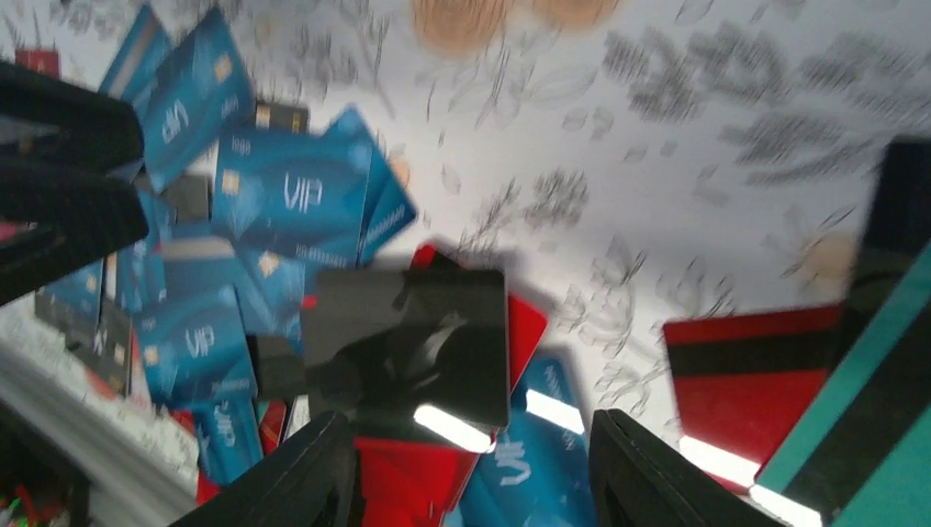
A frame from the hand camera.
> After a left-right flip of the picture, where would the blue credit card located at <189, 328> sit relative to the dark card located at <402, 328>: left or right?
Right
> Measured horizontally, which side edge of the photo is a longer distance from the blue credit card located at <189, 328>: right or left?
Right
